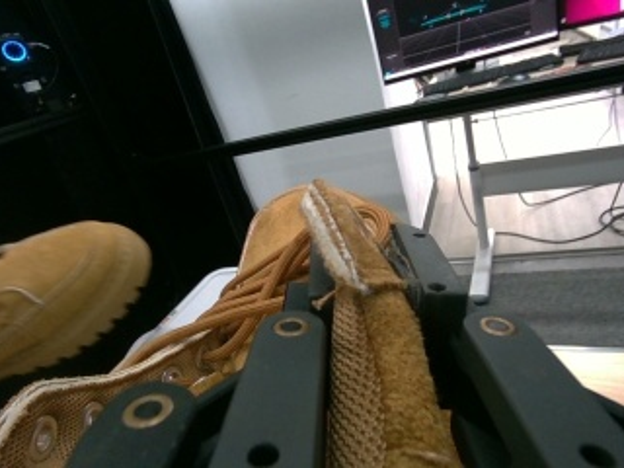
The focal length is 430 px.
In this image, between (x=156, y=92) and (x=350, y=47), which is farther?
(x=350, y=47)

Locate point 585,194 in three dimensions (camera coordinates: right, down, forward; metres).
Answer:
(1.302, -0.190, 1.941)

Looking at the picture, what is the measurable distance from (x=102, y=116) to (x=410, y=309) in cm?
151.3

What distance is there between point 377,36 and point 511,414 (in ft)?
5.374

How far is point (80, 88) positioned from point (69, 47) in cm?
11.6

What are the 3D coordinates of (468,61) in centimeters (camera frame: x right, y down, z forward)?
(55.9, -61.4, 147.4)

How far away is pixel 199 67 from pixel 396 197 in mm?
942

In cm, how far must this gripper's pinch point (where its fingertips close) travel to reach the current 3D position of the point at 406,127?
187.0

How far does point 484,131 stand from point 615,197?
2.419ft

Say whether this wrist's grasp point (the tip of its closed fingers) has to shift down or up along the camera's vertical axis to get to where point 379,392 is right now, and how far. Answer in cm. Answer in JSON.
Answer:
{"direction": "down", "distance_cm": 1.8}

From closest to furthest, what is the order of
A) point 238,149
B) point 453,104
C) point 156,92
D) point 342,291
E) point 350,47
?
1. point 342,291
2. point 453,104
3. point 238,149
4. point 156,92
5. point 350,47

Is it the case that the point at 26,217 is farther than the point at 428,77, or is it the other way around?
the point at 428,77

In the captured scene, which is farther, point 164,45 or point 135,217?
point 135,217

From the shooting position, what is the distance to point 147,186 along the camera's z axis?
149.1 cm

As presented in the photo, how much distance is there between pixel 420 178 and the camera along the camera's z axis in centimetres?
204.9

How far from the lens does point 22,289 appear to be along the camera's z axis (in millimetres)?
343

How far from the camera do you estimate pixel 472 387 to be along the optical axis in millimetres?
69

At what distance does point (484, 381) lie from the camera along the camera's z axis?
0.062 metres

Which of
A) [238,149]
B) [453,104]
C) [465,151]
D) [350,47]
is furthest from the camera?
[465,151]

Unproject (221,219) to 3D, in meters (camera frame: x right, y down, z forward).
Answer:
(-0.325, -0.053, 1.552)

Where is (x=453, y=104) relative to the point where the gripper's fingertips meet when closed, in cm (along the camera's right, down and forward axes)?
(31.9, -31.1, 86.7)

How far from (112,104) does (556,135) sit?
1.818 m

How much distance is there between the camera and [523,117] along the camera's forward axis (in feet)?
5.990

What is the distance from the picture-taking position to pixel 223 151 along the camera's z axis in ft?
4.239

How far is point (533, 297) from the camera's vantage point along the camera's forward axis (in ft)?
4.795

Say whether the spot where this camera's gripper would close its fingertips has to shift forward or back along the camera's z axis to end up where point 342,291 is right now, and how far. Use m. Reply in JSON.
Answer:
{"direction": "back", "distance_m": 0.030}

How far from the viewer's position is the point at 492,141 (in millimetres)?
1704
